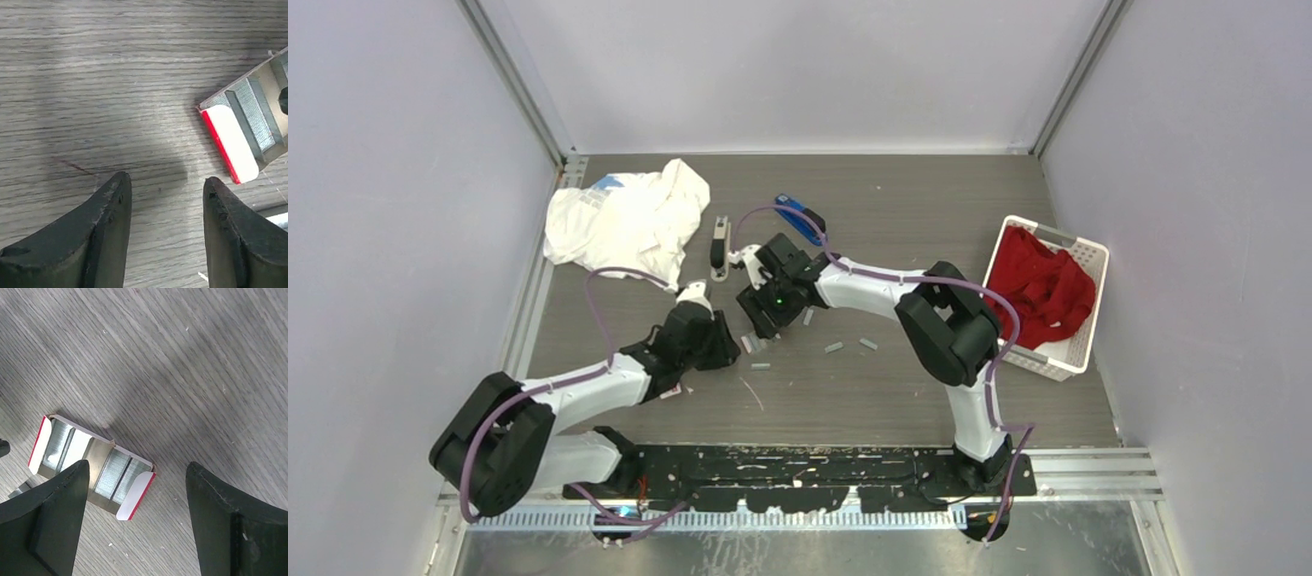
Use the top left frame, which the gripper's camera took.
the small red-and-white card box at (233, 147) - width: 1.1 cm
